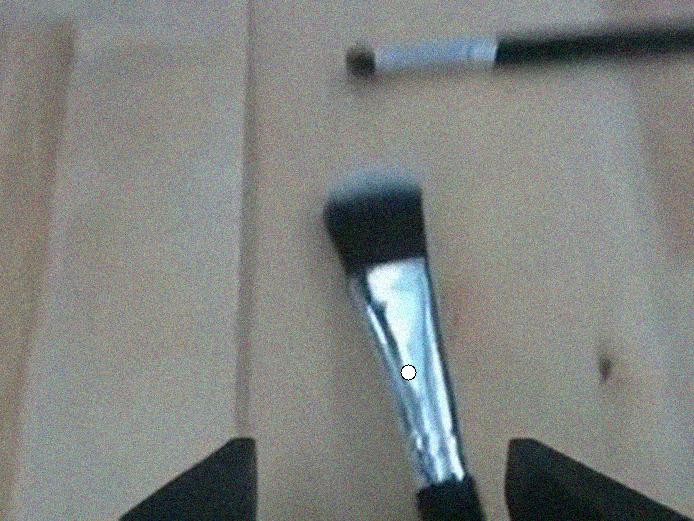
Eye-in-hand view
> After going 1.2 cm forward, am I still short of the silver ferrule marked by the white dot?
Yes
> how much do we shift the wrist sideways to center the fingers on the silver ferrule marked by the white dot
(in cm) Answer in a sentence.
Taken left-right from the claw, the silver ferrule marked by the white dot is located 0.6 cm right.
